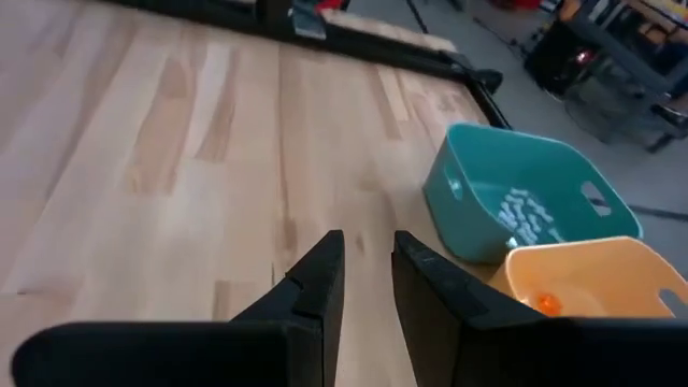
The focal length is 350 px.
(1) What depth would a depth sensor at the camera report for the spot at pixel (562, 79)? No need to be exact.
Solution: About 315 centimeters.
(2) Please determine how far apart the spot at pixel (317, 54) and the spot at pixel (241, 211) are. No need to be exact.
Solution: About 34 centimeters.
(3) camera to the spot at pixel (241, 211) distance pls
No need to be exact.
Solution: About 32 centimeters.
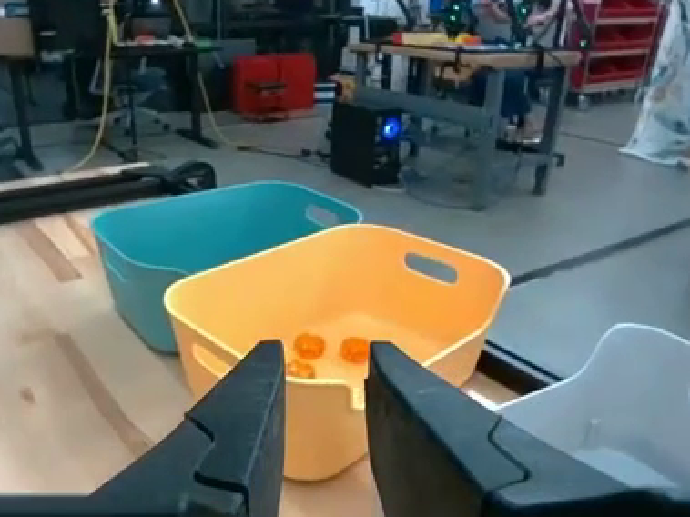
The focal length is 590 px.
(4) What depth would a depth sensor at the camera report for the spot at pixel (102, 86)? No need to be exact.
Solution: About 450 centimeters.
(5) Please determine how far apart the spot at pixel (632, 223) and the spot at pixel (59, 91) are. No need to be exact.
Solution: About 410 centimeters.
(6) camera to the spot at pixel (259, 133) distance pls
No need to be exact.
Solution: About 512 centimeters.
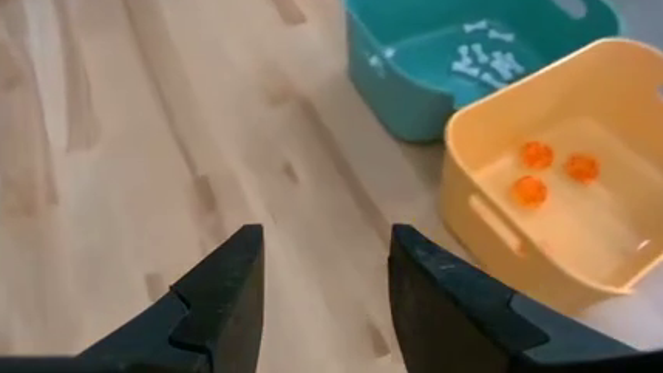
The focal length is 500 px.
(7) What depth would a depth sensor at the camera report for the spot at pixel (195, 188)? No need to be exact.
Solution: About 38 centimeters.
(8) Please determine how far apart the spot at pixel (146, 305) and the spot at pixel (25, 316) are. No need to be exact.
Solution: About 8 centimeters.
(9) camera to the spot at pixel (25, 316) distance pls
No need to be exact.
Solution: About 31 centimeters.
